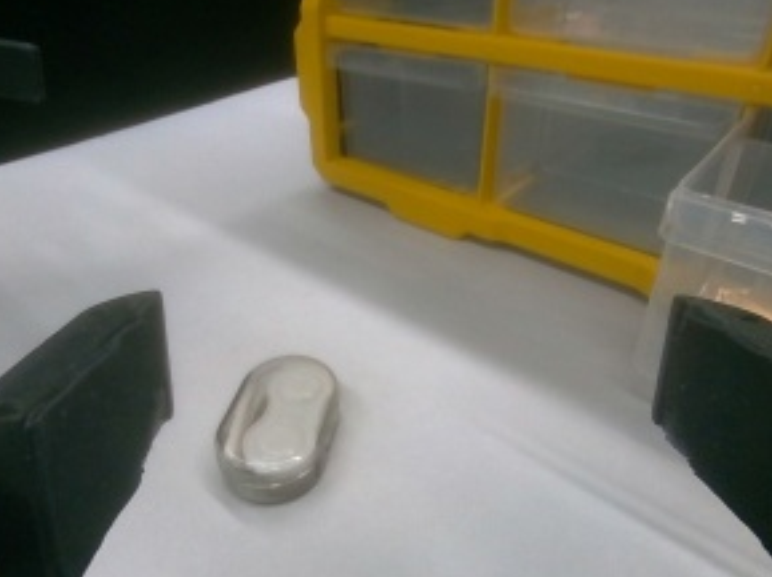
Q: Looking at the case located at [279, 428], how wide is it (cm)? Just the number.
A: 4.2
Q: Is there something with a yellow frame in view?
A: Yes, there is something with a yellow frame in view.
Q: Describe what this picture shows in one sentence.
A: A small rounded case with a clear lid lies on a white surface between two dark gripper fingers, with a yellow-framed drawer organizer and a clear plastic bin behind it.
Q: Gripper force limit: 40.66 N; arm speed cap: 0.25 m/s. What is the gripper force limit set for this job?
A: The gripper force limit is 40.66 N.
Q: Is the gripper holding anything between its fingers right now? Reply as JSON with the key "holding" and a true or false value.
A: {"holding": false}
